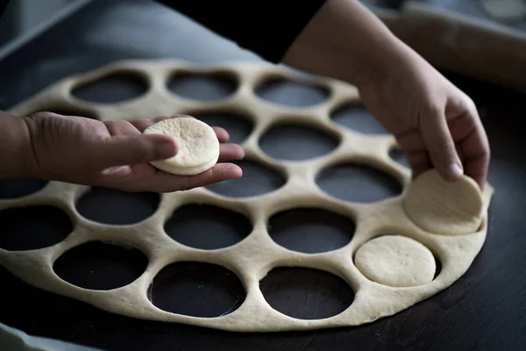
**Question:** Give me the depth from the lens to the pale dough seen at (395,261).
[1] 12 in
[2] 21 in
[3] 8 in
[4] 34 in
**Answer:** 4

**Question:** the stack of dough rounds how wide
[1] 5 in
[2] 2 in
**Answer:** 2

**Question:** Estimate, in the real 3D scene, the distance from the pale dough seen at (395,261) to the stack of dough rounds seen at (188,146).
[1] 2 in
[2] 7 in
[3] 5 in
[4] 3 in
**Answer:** 2

